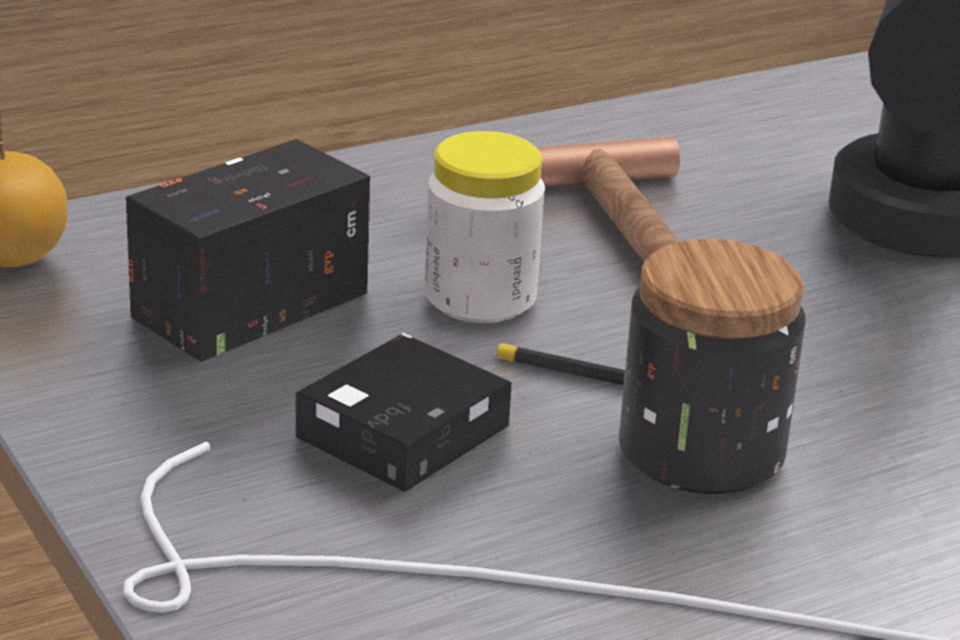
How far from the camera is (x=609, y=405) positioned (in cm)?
109.1

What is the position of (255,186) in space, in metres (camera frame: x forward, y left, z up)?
(1.127, 0.123, 0.073)

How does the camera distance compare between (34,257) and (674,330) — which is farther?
(34,257)

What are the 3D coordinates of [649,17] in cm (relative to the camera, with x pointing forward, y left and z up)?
(359.8, -29.7, 53.1)

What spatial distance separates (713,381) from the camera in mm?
983

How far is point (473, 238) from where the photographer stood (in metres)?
1.129

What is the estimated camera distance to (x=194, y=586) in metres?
0.936

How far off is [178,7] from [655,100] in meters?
2.209

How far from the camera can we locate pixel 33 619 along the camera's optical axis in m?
2.051

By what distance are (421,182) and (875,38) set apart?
0.301 meters

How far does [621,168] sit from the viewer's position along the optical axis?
4.253 feet

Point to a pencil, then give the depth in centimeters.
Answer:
[561, 364], 111.4 centimeters

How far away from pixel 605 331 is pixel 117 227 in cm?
30.8

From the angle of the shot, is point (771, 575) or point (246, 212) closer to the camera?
point (771, 575)

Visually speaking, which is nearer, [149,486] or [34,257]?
[149,486]

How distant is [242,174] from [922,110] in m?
0.407

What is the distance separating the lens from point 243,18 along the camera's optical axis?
350.0cm

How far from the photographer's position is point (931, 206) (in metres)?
1.243
